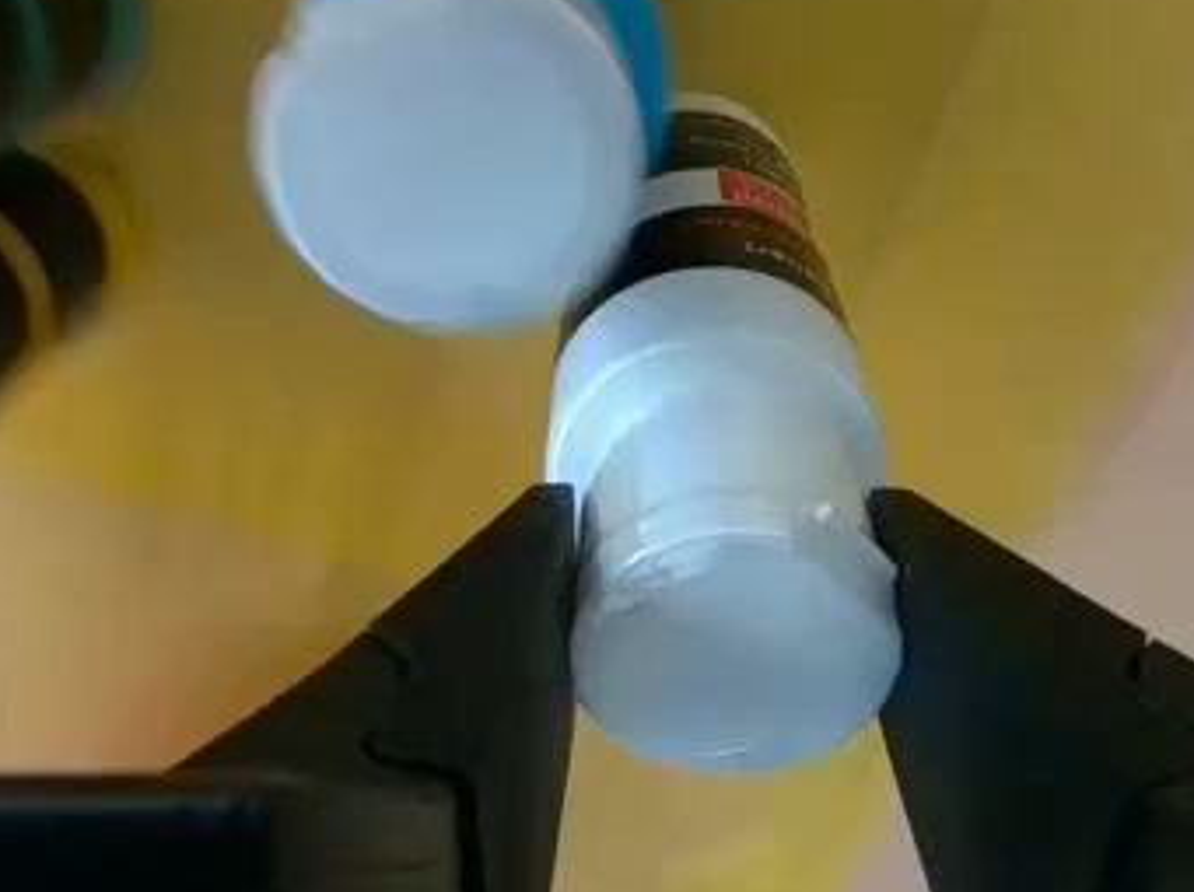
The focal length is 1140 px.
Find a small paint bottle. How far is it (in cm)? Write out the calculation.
Pixel: (460, 85)
Opposite edges: (295, 18), (636, 188)
Size in pixels = √((636 - 295)² + (188 - 18)²) = 381 px
Real size ≈ 2.6 cm
Depth = focal length · real size / size in pixels = 1140 · 2.6 / 381 = 7.8 cm
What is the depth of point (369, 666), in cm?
7.0
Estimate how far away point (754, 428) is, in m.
0.10
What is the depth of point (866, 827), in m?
0.25
